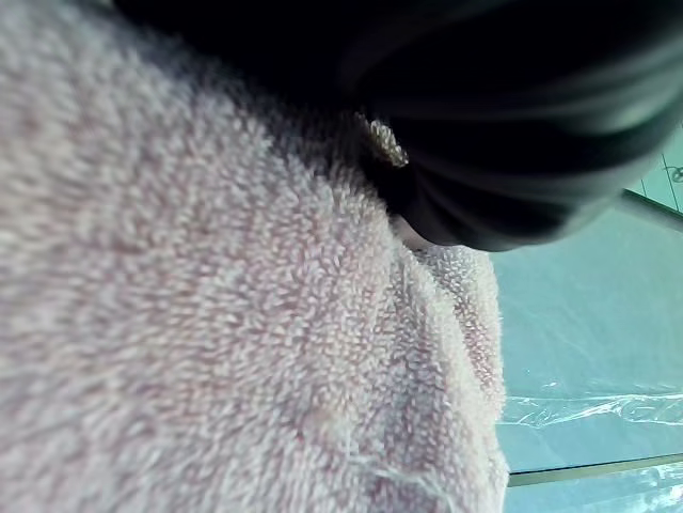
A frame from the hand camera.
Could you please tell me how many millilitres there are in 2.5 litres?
2,500 millilitres
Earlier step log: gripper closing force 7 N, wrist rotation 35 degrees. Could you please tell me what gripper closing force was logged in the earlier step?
7 N
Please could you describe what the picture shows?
It is a close-up of a fluffy, pale pink fabric beside a dark, ridged object, with a smooth pale blue-green surface on the right.
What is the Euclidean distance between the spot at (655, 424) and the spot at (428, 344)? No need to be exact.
285 millimeters
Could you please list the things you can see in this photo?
I can see a pale pink looped fabric, a dark ridged object, and a pale blue-green surface with shiny clear film on it.
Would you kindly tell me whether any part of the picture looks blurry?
Yes, parts of the picture look blurry.
